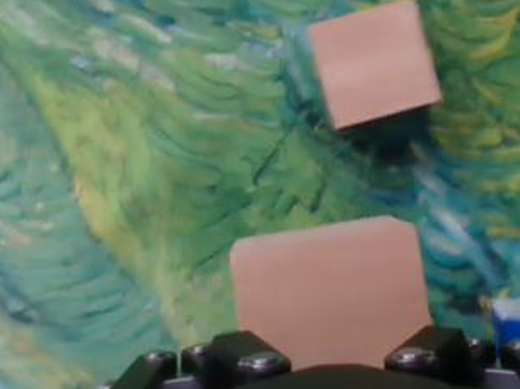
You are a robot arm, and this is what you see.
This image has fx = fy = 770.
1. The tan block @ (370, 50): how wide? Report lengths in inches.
2.4 inches
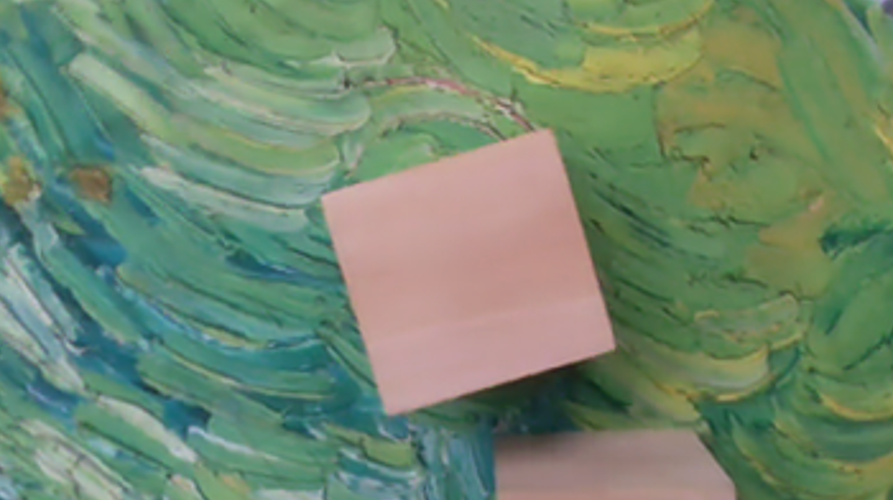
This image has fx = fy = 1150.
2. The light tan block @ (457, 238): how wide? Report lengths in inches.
2.3 inches
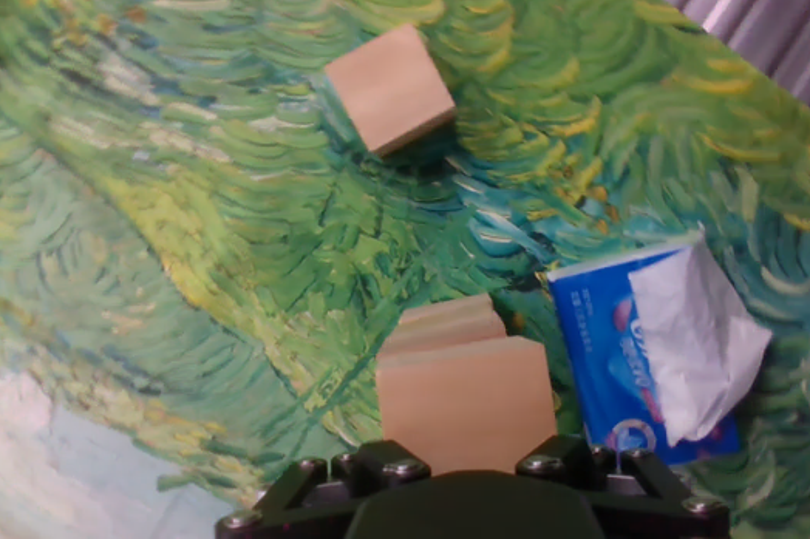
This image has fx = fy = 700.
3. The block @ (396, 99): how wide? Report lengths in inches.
2.4 inches
